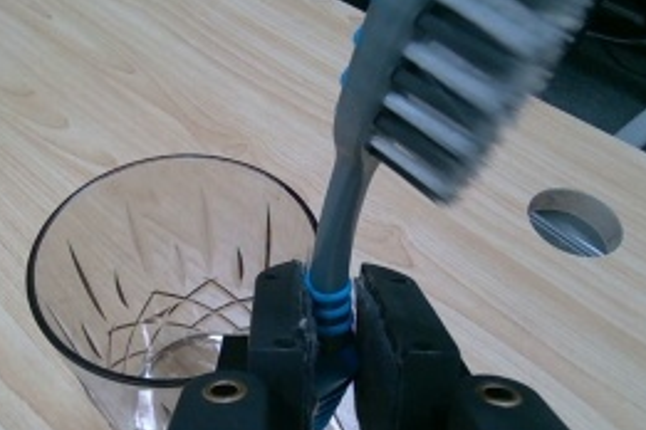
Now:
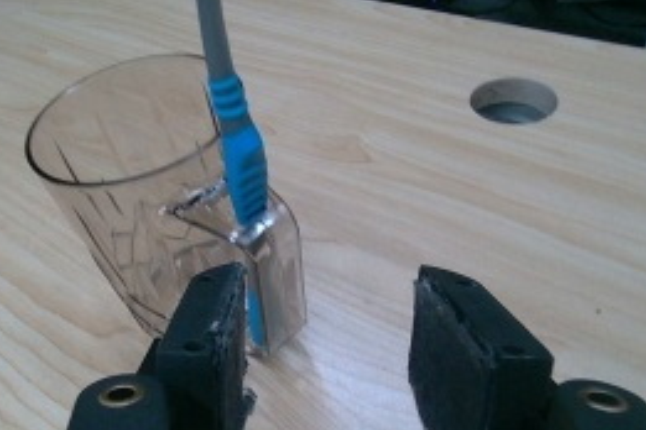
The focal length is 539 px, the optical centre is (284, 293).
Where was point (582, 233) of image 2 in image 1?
[636, 420]
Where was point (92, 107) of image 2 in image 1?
[115, 207]
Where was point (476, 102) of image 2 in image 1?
[532, 207]
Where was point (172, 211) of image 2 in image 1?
hidden
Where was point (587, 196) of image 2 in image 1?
[645, 370]
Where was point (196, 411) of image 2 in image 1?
on the gripper
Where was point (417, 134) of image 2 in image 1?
[466, 241]
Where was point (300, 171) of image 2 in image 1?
hidden
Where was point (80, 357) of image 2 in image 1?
out of view
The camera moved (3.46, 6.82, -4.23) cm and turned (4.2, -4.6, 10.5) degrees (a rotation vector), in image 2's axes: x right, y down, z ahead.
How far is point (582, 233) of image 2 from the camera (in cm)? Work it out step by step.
Same point in image 1: (636, 420)
Lens distortion: small
With the camera's turn undone = (636, 420) rotated by (-4.2, 4.6, -10.5) degrees = (731, 395)
Parallax in y = 395 - 233 = 162 px
Pixels from centre = 395 - 293 = 102 px
Depth = (focal length * move down - pixels from centre * move ahead) / parallax = (539 * 6.82 - 102 * (-4.23)) / 162 = (3675.98 - (-431.46)) / 162 = 4107.44 / 162 = 25.4 cm
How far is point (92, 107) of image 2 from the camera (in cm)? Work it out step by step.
Same point in image 1: (115, 207)
Lens distortion: small
With the camera's turn undone = (115, 207) rotated by (-4.2, 4.6, -10.5) degrees = (153, 276)
Parallax in y = 276 - 107 = 169 px
Pixels from centre = 276 - 293 = -17 px
Depth = (focal length * move down - pixels from centre * move ahead) / parallax = (539 * 6.82 - (-17) * (-4.23)) / 169 = (3675.98 - 71.91) / 169 = 3604.07 / 169 = 21.3 cm
